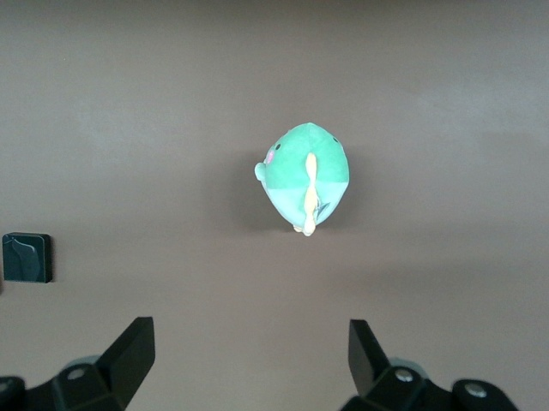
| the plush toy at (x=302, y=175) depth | 0.37 m. |
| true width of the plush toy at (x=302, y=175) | 0.11 m. |
